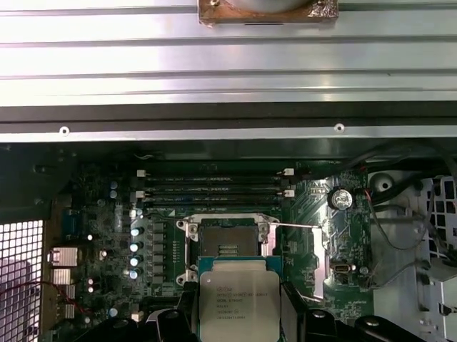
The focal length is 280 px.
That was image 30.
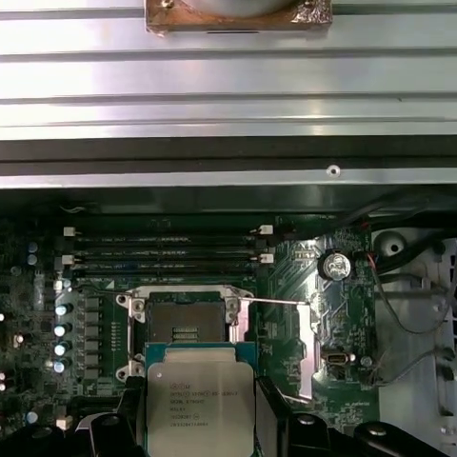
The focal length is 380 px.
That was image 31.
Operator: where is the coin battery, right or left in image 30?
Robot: right
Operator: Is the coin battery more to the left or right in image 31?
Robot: right
